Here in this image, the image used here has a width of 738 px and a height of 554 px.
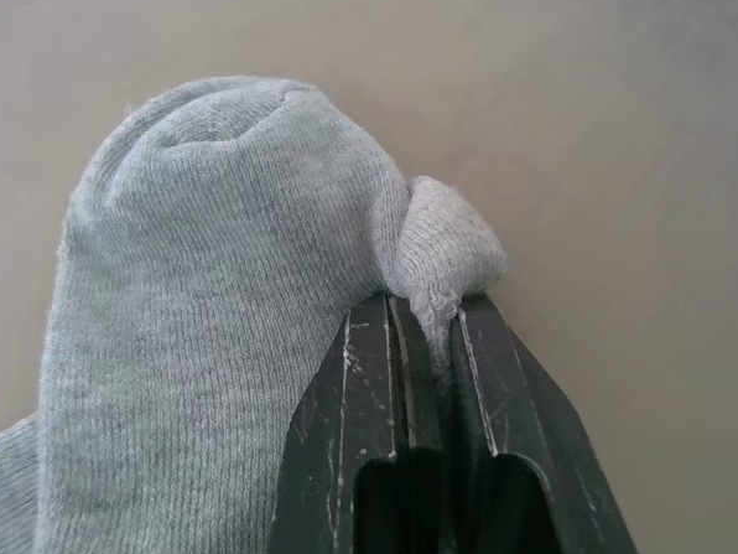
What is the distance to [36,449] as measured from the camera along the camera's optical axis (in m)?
0.083

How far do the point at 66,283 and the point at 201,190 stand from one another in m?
0.032

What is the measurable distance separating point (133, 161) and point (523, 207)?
8.2 cm

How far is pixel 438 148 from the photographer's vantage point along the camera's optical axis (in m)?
0.115

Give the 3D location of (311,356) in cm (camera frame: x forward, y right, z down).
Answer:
(8.7, -1.0, 1.4)

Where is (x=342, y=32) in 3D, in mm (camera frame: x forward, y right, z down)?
(134, -7, -67)

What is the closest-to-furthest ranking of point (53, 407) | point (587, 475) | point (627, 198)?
point (587, 475) → point (53, 407) → point (627, 198)

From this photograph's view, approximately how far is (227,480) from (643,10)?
0.152 meters

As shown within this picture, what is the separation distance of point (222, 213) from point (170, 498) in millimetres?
50

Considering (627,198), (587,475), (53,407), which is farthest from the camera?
(627,198)

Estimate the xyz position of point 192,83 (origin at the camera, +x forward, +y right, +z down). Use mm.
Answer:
(110, -40, -44)

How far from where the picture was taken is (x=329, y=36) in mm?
133

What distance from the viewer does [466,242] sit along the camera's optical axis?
0.082 meters

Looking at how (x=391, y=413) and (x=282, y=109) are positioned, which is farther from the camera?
(x=282, y=109)

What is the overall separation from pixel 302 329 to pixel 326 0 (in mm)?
102

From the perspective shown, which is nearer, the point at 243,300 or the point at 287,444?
the point at 287,444

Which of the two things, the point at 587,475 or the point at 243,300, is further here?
the point at 243,300

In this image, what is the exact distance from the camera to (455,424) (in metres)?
0.066

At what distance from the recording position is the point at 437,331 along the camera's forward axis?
7.4cm

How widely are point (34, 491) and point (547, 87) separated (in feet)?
0.452

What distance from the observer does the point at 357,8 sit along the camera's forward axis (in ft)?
0.453

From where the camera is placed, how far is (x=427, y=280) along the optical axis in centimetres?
7.8

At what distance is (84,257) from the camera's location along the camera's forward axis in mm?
96
